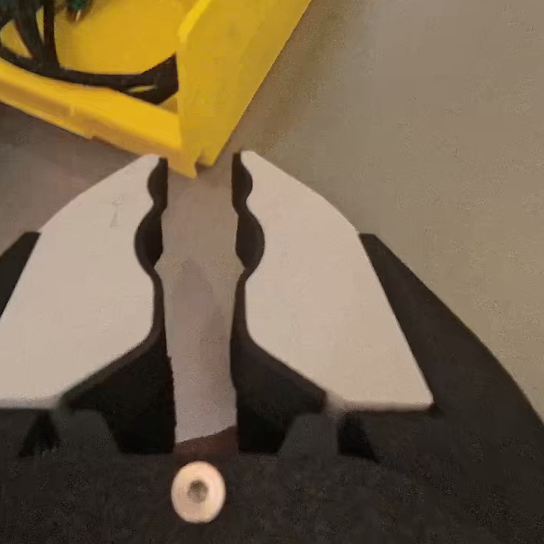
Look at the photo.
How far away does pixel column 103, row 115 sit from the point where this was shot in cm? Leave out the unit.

17.4

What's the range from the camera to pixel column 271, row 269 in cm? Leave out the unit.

8.7

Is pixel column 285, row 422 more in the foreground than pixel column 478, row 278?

Yes

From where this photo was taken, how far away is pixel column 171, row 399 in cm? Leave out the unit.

19.3

